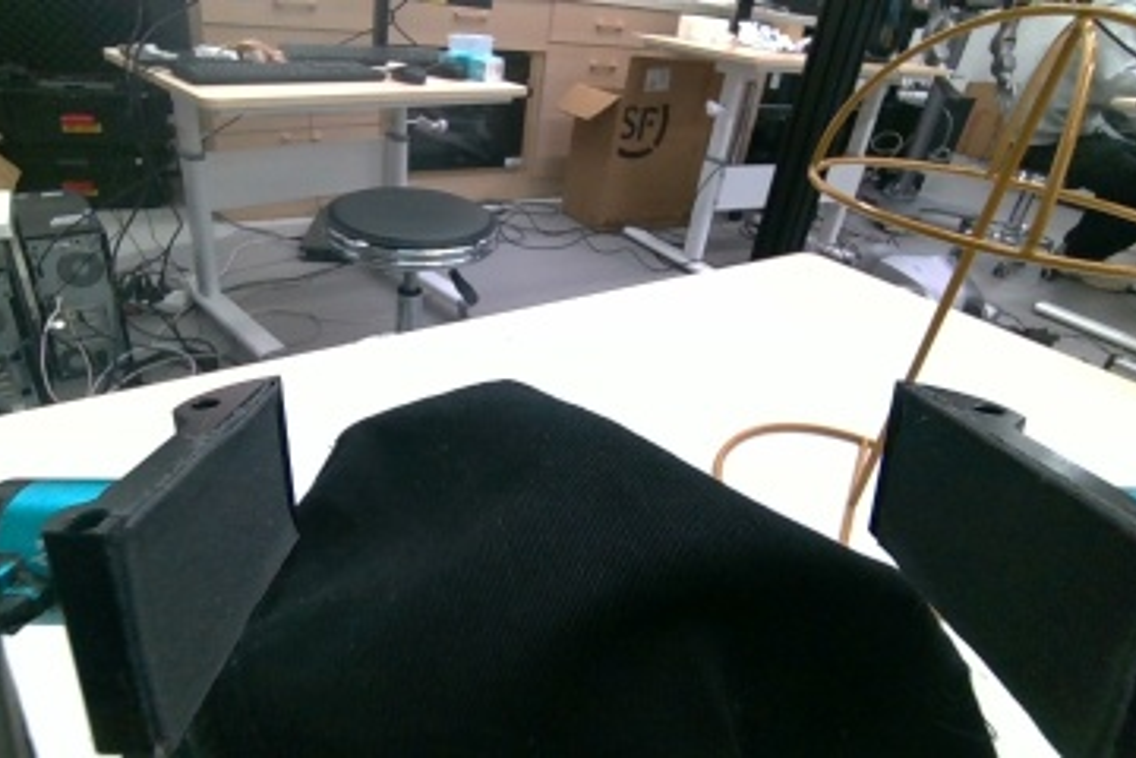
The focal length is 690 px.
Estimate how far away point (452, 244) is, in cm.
117.3
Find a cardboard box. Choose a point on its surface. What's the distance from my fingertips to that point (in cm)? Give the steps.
Where the fingertips would meet: at (575, 391), depth ≈ 11.2 cm
Cardboard box: at (642, 124), depth ≈ 257.8 cm
Ahead = object depth - fingertip depth = 257.8 - 11.2 = 246.6 cm
Right of the fingertips ≈ 47.0 cm
Down from the fingertips ≈ -96.1 cm
Total distance = sqrt(ahead^2 + right^2 + down^2) = sqrt(246.6^2 + 47.0^2 + (-96.1)^2) = 268.8 cm
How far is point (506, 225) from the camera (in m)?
2.70
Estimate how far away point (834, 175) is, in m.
2.51
